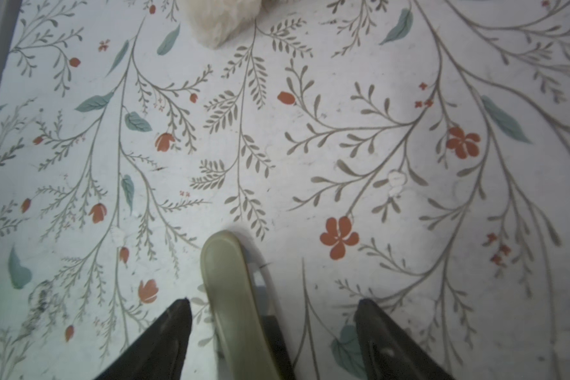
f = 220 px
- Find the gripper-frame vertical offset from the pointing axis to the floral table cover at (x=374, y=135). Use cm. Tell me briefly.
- It's 6.0 centimetres up.
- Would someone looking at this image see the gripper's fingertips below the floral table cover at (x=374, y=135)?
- Yes.
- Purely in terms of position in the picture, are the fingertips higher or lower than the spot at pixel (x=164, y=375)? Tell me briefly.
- In the picture, the fingertips appear higher than the spot at pixel (x=164, y=375).
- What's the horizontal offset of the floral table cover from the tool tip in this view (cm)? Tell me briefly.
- Should be 5.3 centimetres right.
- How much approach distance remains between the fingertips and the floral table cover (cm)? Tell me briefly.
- It's 5.5 centimetres.
